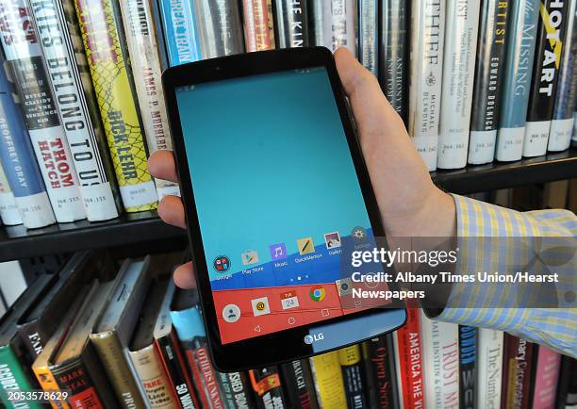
> Tell me how far into the scene the point at (241, 175) sits, measured from the camera. (in cm)
34.1 cm
> Give the depth of the tablet relative to the camera. (in cm)
34.2 cm
> What's the camera's distance to the point at (467, 144)? (in cm)
36.4 cm
> Please report the distance between the lens and the point at (127, 300). (in cm)
39.1 cm
> What depth does the camera see the point at (288, 219) at? (in cm)
34.2 cm
> Between the point at (288, 219) and the tablet at pixel (275, 205), what's the distance? (in cm)
1.3 cm
> Find the distance between the point at (127, 300) and the point at (467, 144). (in cm)
28.5 cm
